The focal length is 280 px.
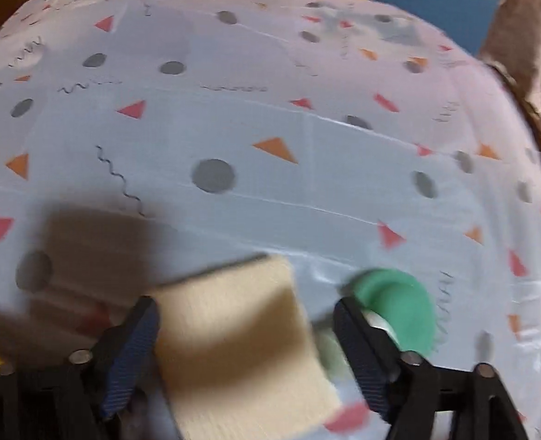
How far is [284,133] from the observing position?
0.766 ft

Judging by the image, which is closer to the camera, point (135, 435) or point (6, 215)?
point (135, 435)

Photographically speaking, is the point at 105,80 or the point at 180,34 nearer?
the point at 105,80

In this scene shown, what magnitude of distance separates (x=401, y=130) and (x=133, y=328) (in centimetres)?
31.7

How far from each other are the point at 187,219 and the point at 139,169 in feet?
0.179

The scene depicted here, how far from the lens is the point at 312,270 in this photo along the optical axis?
182 millimetres

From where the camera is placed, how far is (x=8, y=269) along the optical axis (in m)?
0.126

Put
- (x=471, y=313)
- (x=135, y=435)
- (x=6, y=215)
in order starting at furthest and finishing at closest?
(x=471, y=313) > (x=6, y=215) > (x=135, y=435)

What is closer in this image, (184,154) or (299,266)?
(299,266)

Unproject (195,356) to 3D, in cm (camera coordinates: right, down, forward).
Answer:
(-3.6, 6.8, 12.6)

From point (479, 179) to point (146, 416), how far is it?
1.294 ft

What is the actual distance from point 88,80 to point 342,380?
13.61 inches

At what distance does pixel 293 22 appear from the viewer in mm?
387

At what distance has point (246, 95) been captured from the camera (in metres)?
0.253

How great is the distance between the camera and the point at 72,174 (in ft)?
0.558

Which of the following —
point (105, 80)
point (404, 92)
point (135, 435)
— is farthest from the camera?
point (404, 92)

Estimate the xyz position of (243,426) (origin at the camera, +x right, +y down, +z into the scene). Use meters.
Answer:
(-0.011, 0.108, 0.120)

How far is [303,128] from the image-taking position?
0.796 feet

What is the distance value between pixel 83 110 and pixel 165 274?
6.91 inches

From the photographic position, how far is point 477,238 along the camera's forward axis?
24.0cm

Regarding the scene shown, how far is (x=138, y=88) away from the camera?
231mm

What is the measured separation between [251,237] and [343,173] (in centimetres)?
10.0

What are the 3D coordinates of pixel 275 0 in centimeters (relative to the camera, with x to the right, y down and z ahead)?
(2.2, -43.7, 44.2)
